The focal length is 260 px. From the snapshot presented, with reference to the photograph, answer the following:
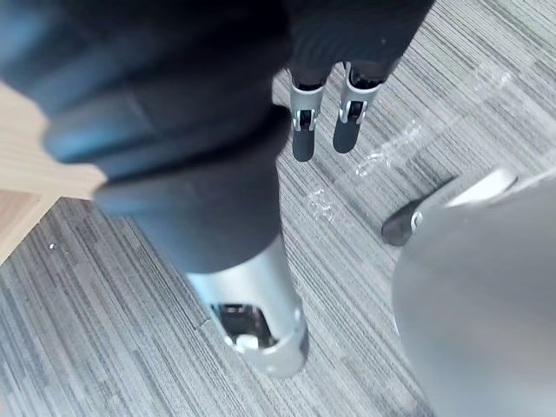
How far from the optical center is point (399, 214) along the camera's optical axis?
51.4cm

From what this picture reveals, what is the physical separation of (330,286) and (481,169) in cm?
36.6

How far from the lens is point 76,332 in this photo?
795mm

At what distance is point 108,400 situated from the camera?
75.2cm

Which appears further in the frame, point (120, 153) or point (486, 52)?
point (486, 52)

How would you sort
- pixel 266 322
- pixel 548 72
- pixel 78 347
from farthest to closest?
pixel 78 347 → pixel 548 72 → pixel 266 322

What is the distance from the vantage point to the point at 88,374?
2.550 ft

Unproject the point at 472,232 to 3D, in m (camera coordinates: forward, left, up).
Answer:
(0.187, -0.144, -0.010)

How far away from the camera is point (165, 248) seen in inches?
2.25

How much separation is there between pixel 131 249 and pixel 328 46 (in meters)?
0.80

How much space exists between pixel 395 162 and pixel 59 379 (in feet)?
3.74

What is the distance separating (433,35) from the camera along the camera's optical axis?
525 mm

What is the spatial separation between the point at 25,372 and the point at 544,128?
1537 mm

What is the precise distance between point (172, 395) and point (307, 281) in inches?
18.89

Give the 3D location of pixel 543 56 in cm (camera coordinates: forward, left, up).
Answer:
(46.9, -50.5, 29.9)

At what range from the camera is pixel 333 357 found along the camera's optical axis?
0.56 metres

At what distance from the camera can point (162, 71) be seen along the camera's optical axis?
0.04 metres

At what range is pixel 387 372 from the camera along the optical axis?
53.1 cm

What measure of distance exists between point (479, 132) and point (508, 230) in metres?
0.45

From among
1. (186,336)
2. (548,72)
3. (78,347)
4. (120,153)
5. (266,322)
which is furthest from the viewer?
(78,347)

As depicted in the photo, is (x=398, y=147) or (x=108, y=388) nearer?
(x=398, y=147)

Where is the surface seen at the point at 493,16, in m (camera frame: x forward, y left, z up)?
(0.494, -0.432, 0.391)

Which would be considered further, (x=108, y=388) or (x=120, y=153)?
(x=108, y=388)
